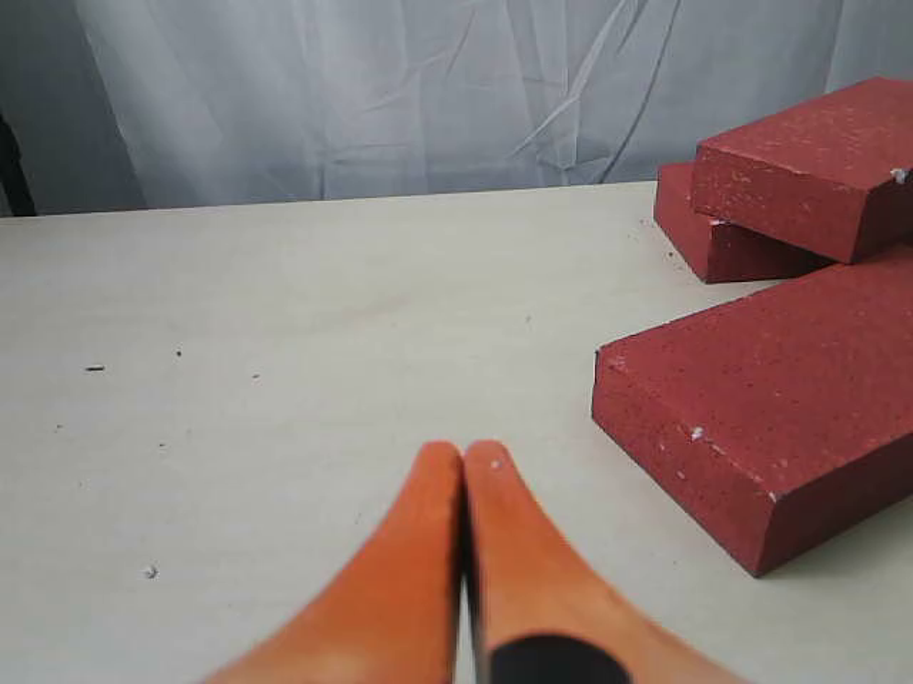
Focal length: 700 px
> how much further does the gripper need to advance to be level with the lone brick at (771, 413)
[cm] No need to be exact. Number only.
18
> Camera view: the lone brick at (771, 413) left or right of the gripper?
right
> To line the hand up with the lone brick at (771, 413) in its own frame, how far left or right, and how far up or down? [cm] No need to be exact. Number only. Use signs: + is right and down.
[14, 8]
